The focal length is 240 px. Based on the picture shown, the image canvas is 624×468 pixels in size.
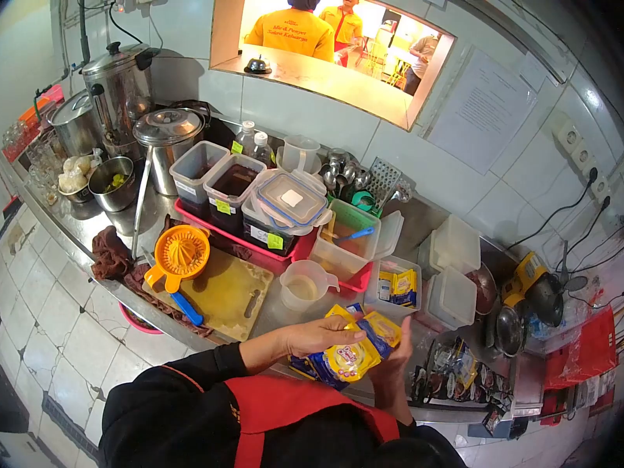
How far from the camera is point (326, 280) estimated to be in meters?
0.520

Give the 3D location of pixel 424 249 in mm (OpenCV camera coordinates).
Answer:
(377, 49, 742)

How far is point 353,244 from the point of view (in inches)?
26.08

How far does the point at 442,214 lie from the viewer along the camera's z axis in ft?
2.192

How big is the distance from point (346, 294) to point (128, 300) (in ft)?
1.891

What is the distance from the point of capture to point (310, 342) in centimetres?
30.0

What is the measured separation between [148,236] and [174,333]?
279 millimetres

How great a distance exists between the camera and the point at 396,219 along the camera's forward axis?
0.626 metres

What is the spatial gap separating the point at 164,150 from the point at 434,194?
82.4cm

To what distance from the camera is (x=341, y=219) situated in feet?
2.054

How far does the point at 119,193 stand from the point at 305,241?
0.581 metres

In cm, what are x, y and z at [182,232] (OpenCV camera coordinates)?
(-31.9, -0.5, 53.6)

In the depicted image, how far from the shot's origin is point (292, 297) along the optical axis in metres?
0.539

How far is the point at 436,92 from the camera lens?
44.0 centimetres

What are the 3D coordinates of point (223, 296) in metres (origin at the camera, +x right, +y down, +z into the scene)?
(-0.208, 0.149, 0.531)

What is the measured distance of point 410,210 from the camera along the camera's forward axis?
0.912m

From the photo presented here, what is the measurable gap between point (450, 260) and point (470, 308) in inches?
6.31

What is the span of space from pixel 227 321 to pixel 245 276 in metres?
0.125
